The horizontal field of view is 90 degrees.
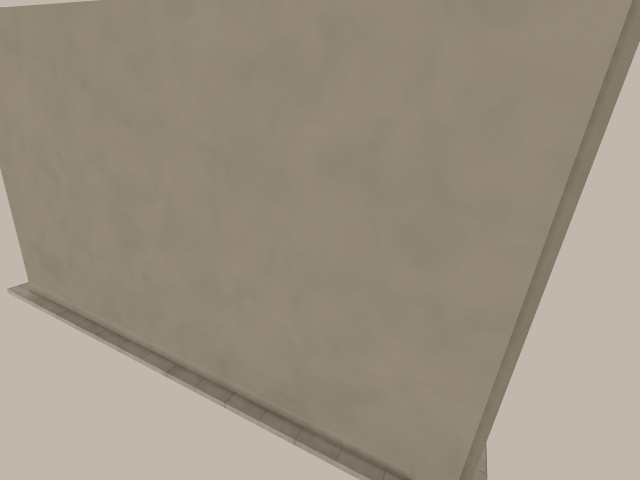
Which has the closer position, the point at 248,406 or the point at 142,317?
the point at 248,406

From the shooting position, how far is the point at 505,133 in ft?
4.241

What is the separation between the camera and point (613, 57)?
1.158 m

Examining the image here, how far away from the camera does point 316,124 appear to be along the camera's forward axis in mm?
1618

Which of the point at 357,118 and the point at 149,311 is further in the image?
the point at 149,311

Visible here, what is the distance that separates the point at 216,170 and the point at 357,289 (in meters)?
1.110

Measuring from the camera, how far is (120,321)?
293.1cm

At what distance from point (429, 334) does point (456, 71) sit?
4.043 feet

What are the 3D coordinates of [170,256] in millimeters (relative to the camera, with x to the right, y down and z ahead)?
(-1105, 122, 2380)

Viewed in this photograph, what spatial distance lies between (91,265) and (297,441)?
231.0 cm

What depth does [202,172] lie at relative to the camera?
6.637 ft

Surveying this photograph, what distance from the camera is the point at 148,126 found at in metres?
2.109

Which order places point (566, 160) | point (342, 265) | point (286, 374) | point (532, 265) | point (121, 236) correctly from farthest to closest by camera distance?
point (121, 236) > point (286, 374) > point (342, 265) > point (532, 265) > point (566, 160)

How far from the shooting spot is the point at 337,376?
2.021 meters

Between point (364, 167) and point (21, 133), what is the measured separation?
10.069 ft

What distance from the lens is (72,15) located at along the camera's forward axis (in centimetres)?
211.9

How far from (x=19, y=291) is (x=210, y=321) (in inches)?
105.29

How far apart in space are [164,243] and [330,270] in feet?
4.359

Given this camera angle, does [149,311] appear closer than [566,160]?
No

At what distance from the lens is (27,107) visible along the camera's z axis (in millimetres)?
2617

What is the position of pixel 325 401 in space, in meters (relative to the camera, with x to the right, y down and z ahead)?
(0.036, 1.066, 2.125)

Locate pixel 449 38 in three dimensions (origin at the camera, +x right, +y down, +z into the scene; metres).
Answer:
(0.516, -0.803, 1.283)

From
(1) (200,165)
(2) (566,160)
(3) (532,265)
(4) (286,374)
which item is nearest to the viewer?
(2) (566,160)
